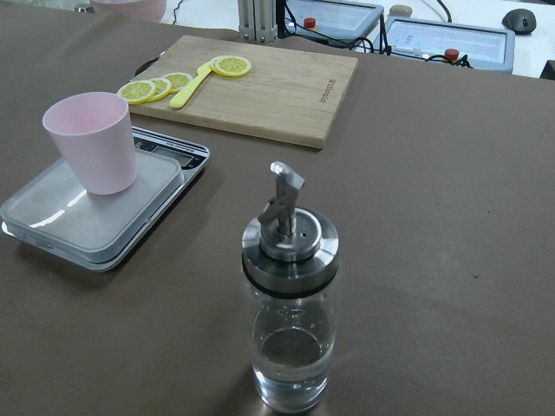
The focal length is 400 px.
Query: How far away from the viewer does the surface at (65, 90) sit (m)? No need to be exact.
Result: 0.64 meters.
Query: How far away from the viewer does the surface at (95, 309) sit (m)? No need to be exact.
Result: 0.37 meters.
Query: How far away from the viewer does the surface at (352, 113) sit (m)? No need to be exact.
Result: 0.59 meters.
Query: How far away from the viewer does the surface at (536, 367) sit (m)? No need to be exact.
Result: 0.32 meters.
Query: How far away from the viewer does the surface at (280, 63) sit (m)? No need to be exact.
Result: 0.66 meters.
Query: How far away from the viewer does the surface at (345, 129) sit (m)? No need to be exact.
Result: 0.56 meters.
